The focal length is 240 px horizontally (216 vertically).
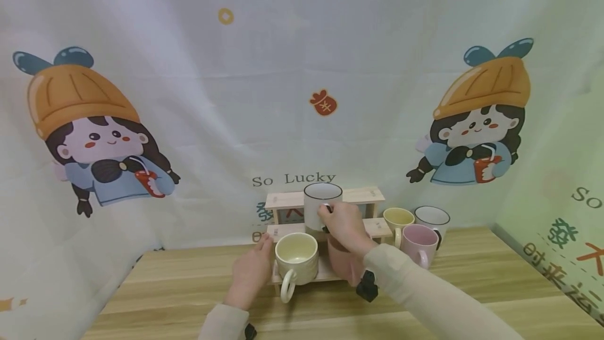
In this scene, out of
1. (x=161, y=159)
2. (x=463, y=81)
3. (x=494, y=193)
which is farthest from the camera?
(x=494, y=193)

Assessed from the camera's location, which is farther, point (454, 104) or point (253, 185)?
point (253, 185)

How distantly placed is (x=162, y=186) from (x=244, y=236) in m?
0.264

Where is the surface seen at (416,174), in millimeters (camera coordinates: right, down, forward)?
(273, 16, 623)

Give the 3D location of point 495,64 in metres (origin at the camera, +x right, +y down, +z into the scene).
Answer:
(0.363, -0.228, 0.477)

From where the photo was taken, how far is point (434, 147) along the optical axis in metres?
0.582

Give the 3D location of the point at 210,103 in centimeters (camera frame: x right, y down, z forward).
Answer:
(-20.0, -14.8, 49.5)

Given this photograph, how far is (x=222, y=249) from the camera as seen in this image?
2.322ft

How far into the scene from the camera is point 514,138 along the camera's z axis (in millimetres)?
585

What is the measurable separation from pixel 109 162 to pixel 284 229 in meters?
0.442

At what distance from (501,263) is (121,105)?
937 mm

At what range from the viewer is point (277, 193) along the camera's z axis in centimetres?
62.7

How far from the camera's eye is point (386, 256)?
347 millimetres

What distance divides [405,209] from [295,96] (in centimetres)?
44.3

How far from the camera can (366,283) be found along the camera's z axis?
376 mm

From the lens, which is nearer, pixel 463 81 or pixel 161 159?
pixel 463 81

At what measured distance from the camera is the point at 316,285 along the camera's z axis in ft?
1.817

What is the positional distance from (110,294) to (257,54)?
2.231 ft

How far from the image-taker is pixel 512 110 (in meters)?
0.547

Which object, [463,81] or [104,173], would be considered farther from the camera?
[104,173]

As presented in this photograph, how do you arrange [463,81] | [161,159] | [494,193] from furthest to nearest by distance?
1. [494,193]
2. [161,159]
3. [463,81]

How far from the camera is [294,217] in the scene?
69.5 cm

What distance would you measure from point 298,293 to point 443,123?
533mm
